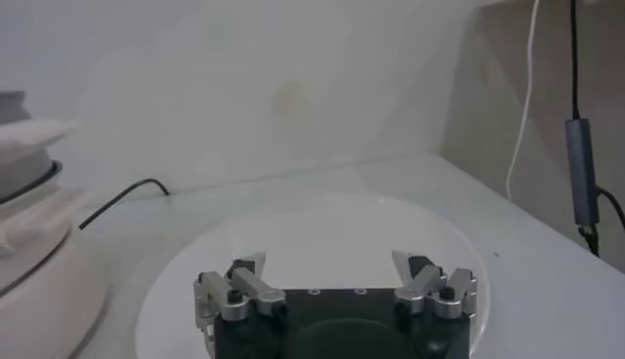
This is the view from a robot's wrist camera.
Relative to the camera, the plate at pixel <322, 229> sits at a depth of 405 mm.
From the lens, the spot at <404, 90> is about 590 mm away.
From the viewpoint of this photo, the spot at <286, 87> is 572 mm away.
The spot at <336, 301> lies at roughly 154 mm from the camera.
